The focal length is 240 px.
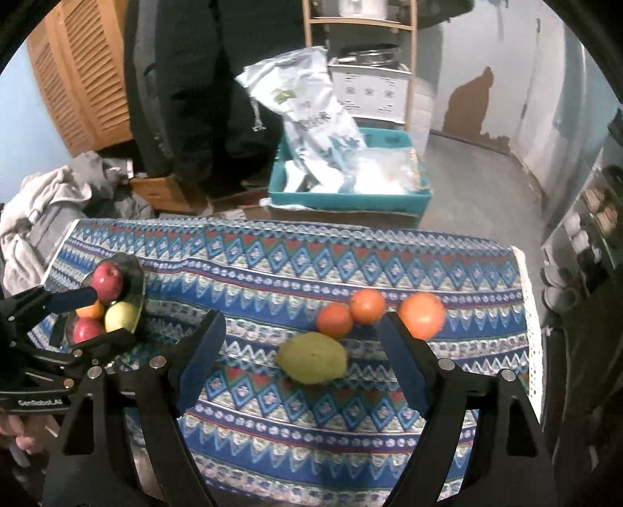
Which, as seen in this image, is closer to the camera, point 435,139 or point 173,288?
point 173,288

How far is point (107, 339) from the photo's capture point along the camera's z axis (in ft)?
0.368

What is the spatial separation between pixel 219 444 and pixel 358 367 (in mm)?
209

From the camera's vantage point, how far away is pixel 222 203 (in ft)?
2.793

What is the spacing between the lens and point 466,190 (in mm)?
957

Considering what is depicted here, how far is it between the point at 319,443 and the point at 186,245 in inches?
15.16

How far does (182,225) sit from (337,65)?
0.546 m

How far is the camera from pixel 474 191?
3.122 ft

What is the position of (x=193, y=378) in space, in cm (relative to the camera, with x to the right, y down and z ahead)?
(-3.9, 4.6, 7.3)

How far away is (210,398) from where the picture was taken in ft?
0.843

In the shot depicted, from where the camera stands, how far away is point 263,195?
31.72 inches

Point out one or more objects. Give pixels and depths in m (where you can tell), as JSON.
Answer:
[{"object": "worktop", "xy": [389, 273], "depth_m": 0.345}, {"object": "green-yellow pear", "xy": [311, 361], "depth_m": 0.242}, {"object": "dark glass plate", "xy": [136, 273]}, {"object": "pale yellow-green fruit", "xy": [120, 316], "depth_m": 0.280}, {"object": "red apple", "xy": [107, 279], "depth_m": 0.334}, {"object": "orange fruit", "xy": [90, 312]}]

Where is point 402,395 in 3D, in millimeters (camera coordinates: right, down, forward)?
(129, 184, 249)

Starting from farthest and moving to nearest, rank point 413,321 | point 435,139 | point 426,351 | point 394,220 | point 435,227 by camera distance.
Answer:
point 435,139
point 435,227
point 394,220
point 413,321
point 426,351

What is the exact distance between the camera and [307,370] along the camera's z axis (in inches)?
9.46

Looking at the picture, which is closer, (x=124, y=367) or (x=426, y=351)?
(x=426, y=351)

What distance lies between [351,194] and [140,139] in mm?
647

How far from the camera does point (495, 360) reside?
235mm
